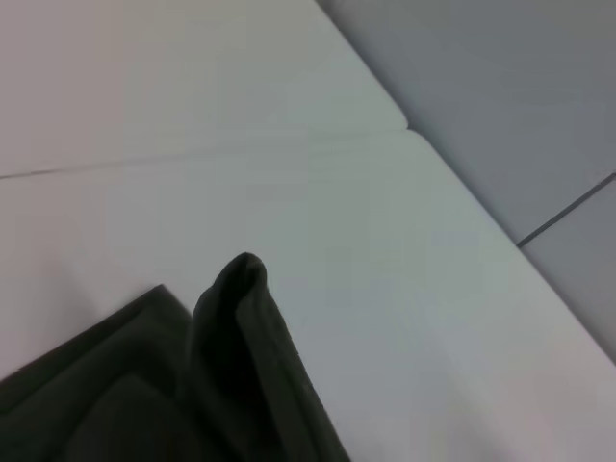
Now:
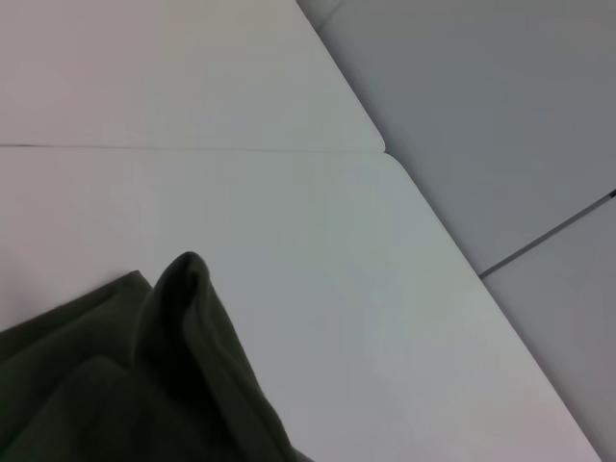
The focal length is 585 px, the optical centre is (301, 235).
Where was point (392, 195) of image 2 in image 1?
[418, 173]
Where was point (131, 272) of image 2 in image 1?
[156, 287]
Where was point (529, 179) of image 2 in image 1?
[560, 141]
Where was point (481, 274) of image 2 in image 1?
[519, 243]
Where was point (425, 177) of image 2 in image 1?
[452, 150]
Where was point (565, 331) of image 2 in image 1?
[611, 295]
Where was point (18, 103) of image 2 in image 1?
[32, 129]
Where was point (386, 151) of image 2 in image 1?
[409, 127]
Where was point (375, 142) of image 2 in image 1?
[397, 120]
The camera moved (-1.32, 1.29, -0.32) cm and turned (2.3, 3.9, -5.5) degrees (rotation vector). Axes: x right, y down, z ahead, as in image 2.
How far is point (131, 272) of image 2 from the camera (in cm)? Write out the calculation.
Same point in image 1: (156, 287)
Lens distortion: small
With the camera's turn undone = (156, 287) rotated by (-2.3, -3.9, 5.5) degrees = (107, 296)
Parallax in x = 107 - 131 = -24 px
Pixels from centre = 107 - 301 = -194 px
Depth = (focal length * move right - pixels from centre * move ahead) / parallax = (585 * (-1.32) - (-194) * (-0.32)) / (-24) = (-772.2 - 62.08) / (-24) = -834.28 / (-24) = 34.8 cm
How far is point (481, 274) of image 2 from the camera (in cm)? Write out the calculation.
Same point in image 1: (519, 243)
Lens distortion: small
With the camera's turn undone = (519, 243) rotated by (-2.3, -3.9, 5.5) degrees = (472, 285)
Parallax in y = 285 - 274 = 11 px
Pixels from centre = 285 - 235 = 50 px
Depth = (focal length * move down - pixels from centre * move ahead) / parallax = (585 * 1.29 - 50 * (-0.32)) / 11 = (754.65 - (-16)) / 11 = 770.65 / 11 = 70.1 cm
